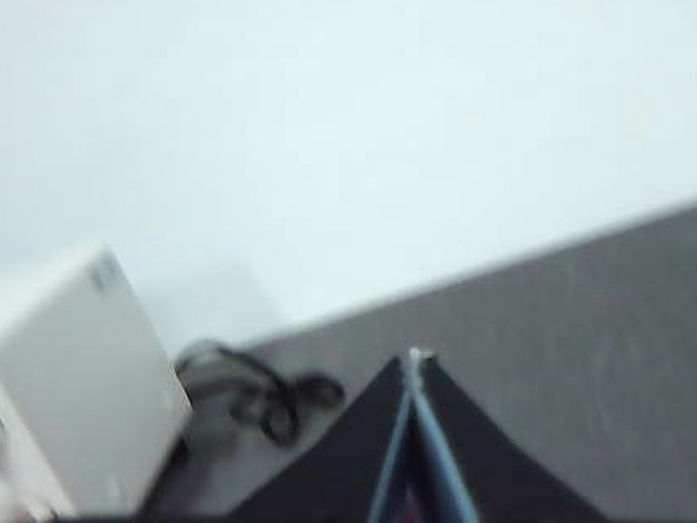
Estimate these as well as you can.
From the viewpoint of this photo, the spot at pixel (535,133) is 78 cm away.
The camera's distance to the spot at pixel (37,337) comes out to 55 cm.
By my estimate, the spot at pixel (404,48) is 77 cm from the camera.
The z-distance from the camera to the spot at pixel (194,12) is 77 cm.
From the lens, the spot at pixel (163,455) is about 66 cm away.
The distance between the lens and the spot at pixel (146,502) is 66 cm.
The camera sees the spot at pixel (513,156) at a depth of 80 cm.
